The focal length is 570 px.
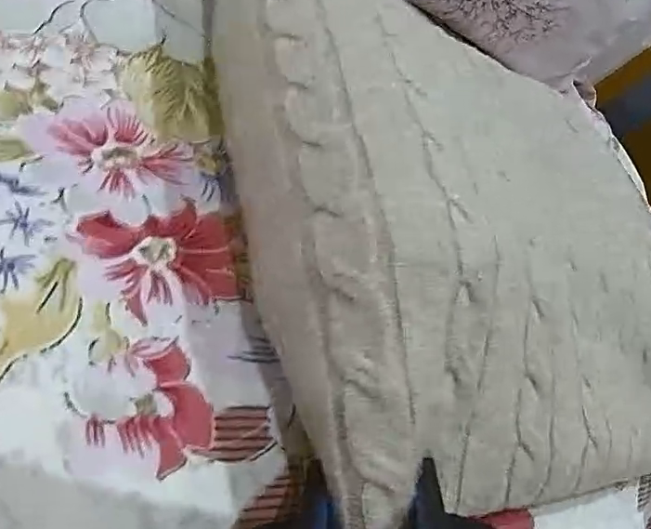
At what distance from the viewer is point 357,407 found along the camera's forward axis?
0.103 metres

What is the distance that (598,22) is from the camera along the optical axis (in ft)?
1.208

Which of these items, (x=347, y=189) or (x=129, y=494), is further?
(x=347, y=189)

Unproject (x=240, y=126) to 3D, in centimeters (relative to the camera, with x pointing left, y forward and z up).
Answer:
(2.1, 14.0, 3.5)

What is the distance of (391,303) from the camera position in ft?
0.362

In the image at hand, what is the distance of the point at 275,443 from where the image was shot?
12.5 centimetres

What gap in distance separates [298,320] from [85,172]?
66mm

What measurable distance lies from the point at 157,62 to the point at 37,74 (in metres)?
0.045

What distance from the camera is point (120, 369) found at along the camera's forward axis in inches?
4.29

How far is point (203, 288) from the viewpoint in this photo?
13.7 centimetres

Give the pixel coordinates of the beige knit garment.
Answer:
(450,255)

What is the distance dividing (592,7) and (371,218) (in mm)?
349

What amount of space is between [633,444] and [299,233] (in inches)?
6.59

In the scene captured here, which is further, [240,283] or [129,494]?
[240,283]

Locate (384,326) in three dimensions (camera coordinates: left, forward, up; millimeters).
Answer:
(-11, 108, -12)

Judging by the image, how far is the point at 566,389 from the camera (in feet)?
0.553

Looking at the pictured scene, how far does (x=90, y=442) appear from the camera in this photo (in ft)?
0.314

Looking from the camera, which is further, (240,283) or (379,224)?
(240,283)
